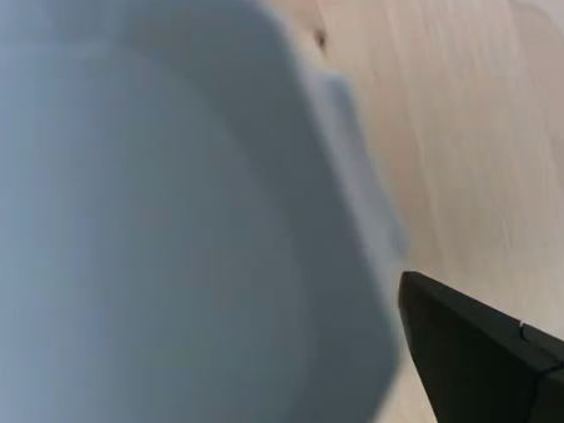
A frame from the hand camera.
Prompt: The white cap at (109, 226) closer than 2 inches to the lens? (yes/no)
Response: No

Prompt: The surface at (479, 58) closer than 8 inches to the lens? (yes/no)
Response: Yes

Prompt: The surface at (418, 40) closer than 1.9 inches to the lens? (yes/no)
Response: No

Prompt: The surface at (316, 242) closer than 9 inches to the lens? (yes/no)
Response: Yes

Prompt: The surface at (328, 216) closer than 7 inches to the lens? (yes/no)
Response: Yes

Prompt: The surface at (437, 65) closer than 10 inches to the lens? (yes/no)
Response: Yes

